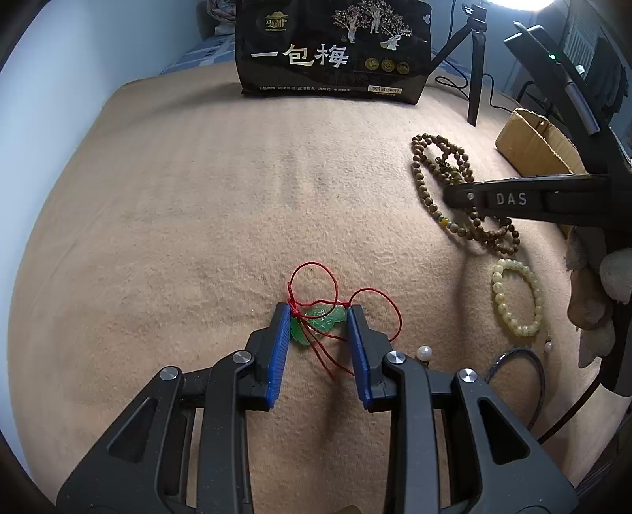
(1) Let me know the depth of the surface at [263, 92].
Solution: 24.7 centimetres.
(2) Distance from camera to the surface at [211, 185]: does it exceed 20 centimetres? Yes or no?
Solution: No.
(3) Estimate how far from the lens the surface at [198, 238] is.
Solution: It's roughly 14.4 centimetres from the lens.
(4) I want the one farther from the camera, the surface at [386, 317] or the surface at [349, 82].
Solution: That's the surface at [349, 82].
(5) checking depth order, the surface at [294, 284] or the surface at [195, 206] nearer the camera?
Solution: The closer one is the surface at [294, 284].
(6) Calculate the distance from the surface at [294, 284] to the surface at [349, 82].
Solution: I get 24.9 centimetres.
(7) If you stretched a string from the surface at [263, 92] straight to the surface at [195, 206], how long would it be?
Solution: My estimate is 18.6 centimetres.
